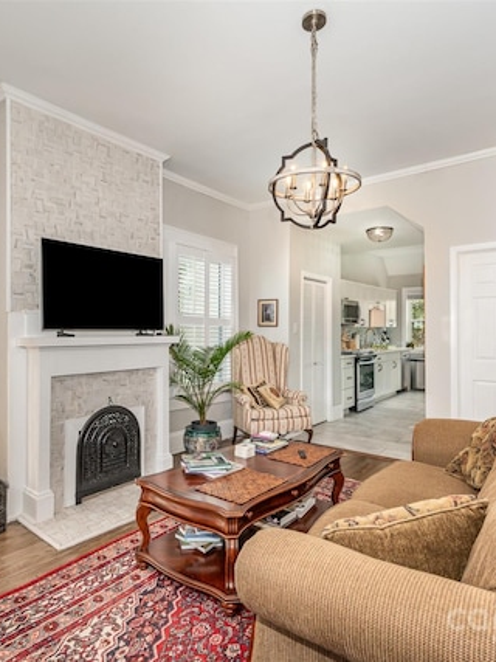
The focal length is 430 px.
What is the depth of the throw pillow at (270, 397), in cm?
473.0
